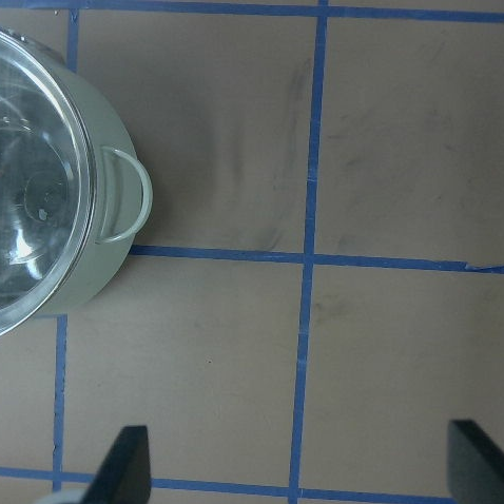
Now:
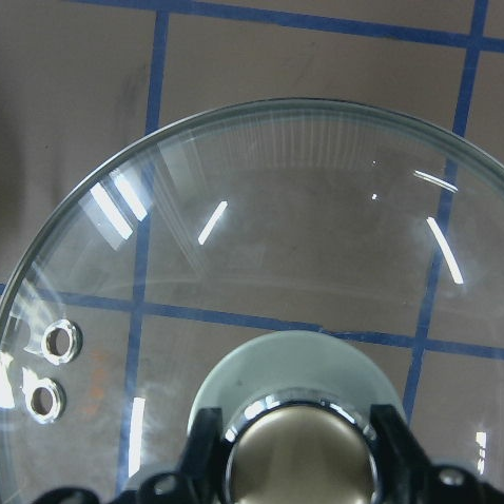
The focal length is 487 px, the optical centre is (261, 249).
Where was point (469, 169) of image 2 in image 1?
moved
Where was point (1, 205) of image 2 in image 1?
[192, 180]
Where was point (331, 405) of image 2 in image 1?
out of view
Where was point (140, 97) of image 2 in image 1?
[306, 84]
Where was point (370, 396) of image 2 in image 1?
moved
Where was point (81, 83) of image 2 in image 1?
[258, 77]
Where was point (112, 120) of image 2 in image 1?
[284, 104]
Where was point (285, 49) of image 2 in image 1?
[421, 37]
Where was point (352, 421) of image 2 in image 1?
moved
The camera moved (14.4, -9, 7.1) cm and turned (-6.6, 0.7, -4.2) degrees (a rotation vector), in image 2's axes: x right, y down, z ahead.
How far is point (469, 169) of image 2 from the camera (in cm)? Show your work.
Match in image 1: it moved, so can't triangulate
Depth: about 19.9 cm
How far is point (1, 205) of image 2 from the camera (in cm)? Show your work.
Match in image 1: (192, 180)
Lens distortion: small
Corrected for the turn = (192, 180) rotated by (6.6, -0.7, 4.2) degrees = (192, 116)
Shift in x = 192 - 1 = 191 px
Pixels from centre = 192 - 261 = -69 px
Depth = (focal length * move right - pixels from centre * move ahead) / shift = (487 * 14.4 - (-69) * 7.1) / 191 = (7012.8 - (-489.9)) / 191 = 7502.7 / 191 = 39.3 cm
